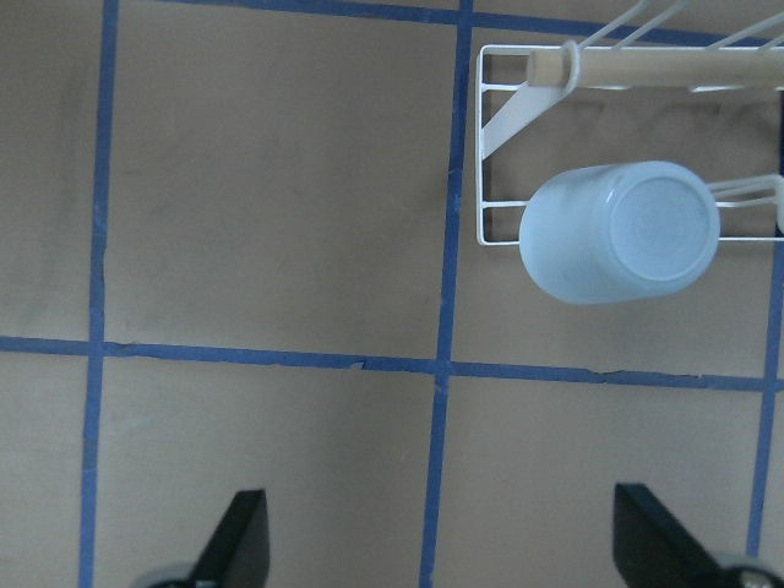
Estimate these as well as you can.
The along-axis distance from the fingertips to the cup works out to 0.087 m.
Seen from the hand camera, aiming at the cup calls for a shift up.
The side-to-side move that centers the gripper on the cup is 0.084 m to the right.
